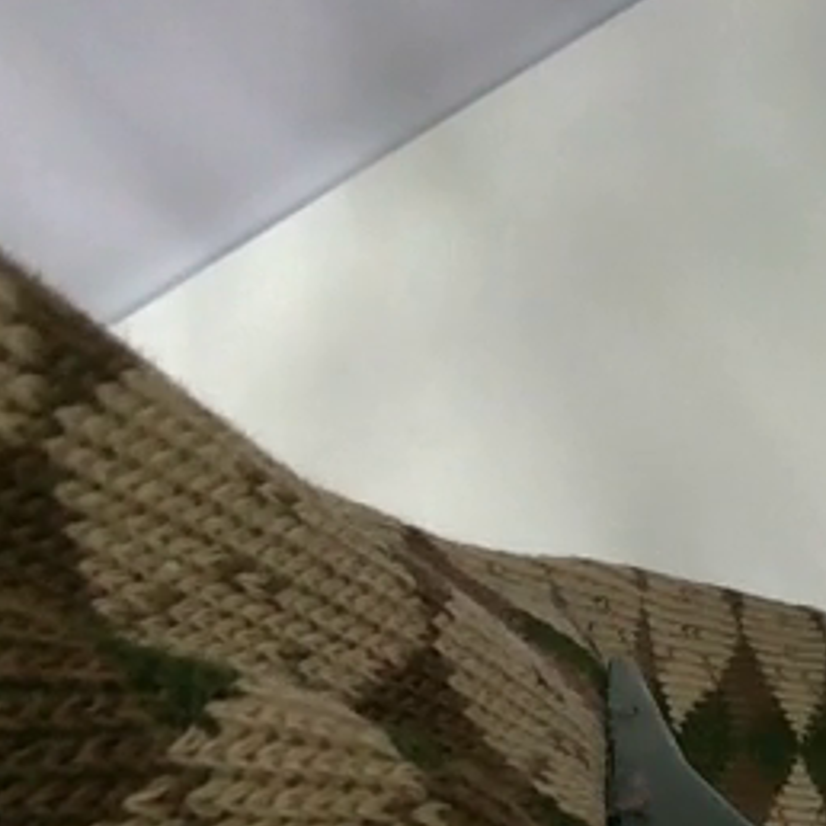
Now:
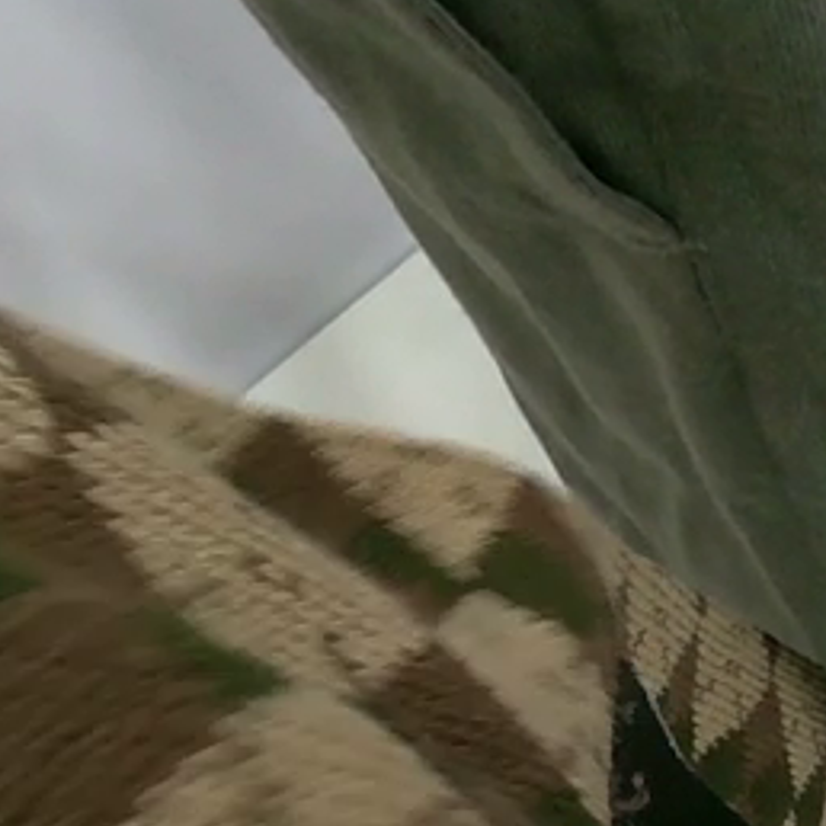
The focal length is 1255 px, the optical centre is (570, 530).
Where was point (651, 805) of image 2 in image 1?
on the gripper
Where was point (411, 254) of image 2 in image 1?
out of view
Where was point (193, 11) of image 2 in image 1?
out of view
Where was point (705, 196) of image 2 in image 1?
out of view
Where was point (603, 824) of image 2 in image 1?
on the gripper
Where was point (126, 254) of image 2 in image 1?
out of view
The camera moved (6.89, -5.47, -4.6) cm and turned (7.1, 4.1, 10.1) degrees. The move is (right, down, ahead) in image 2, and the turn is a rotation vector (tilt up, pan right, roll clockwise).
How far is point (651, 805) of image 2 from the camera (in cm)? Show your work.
Same point in image 1: it moves with the camera, so can't triangulate
Depth: about 9.8 cm
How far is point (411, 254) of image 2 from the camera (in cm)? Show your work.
Same point in image 1: out of view, so can't triangulate
Depth: about 64.9 cm
